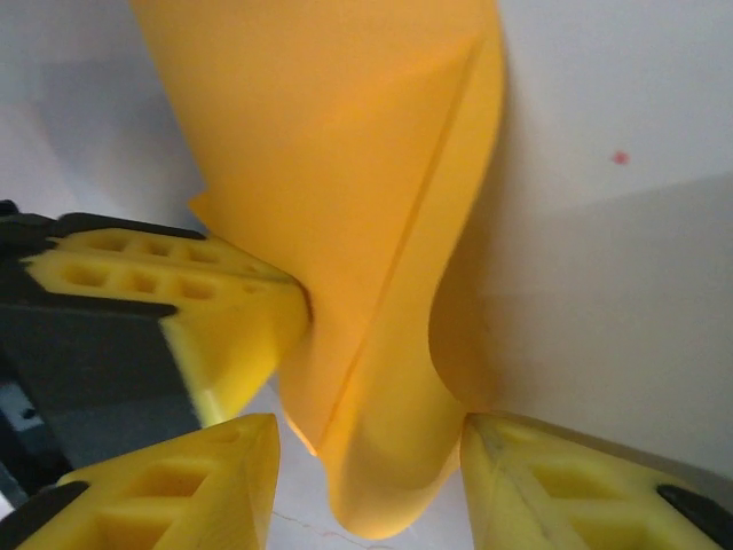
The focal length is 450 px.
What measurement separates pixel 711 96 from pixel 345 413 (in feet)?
0.322

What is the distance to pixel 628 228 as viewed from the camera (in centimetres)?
6.4

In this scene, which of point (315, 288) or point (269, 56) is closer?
point (269, 56)

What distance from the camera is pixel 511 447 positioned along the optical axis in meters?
0.074

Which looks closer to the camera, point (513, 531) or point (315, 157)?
point (513, 531)

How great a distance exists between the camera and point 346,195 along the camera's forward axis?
99 mm

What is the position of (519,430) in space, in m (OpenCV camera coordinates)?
(0.028, 0.028, 0.081)

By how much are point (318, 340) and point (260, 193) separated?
43 millimetres

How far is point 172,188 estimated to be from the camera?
0.508 ft

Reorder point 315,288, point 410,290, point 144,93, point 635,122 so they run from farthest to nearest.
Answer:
point 144,93
point 315,288
point 410,290
point 635,122

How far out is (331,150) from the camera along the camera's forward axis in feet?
0.318

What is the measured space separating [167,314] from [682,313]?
93mm

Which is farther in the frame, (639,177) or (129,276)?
(129,276)

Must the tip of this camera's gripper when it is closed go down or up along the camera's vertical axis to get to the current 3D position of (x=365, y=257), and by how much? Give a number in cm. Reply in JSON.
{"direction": "up", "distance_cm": 3.8}

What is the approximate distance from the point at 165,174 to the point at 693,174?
14.9 centimetres

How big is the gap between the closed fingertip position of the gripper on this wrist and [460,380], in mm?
23

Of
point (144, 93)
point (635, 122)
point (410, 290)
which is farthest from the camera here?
point (144, 93)

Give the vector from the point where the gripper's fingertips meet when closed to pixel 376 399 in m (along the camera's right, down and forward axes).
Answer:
(0.001, -0.006, 0.007)

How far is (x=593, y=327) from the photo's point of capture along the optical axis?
0.240 feet

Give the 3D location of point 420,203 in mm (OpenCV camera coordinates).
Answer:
(11, -14, 85)

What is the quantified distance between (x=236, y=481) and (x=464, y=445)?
4.6 cm

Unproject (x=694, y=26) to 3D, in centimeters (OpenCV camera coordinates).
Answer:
(3.8, -2.8, 5.1)

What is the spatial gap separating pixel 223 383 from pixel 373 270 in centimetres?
4.4

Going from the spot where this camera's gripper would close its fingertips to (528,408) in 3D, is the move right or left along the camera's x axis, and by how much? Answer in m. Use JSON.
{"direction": "right", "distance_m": 0.031}

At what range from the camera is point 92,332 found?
0.092 meters

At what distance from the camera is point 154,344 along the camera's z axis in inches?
3.75

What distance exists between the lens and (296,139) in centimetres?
10.3
